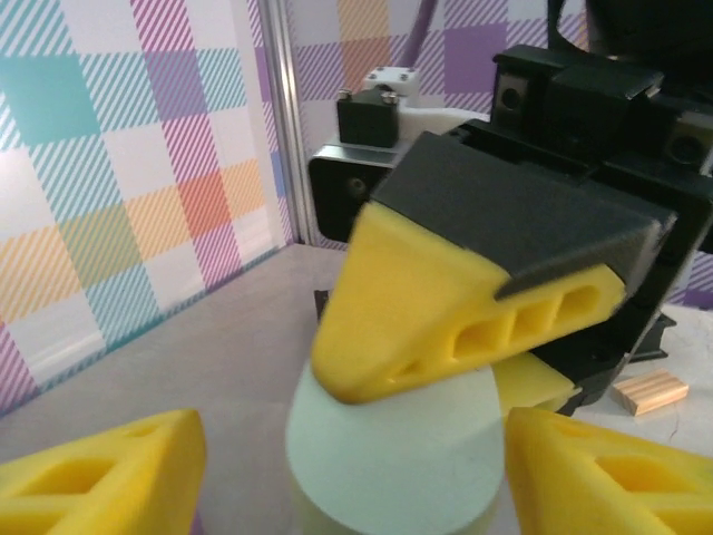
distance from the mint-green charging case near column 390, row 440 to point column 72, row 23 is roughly 60.9cm
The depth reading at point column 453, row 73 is 64.4cm.
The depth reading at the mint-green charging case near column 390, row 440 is 8.3cm.
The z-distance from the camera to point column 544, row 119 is 11.2cm.
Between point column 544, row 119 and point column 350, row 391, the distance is 8.4cm.
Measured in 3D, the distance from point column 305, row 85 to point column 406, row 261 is 77.8cm.
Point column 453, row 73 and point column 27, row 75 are 53.7cm apart.
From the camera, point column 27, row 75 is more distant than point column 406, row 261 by 38.4cm.
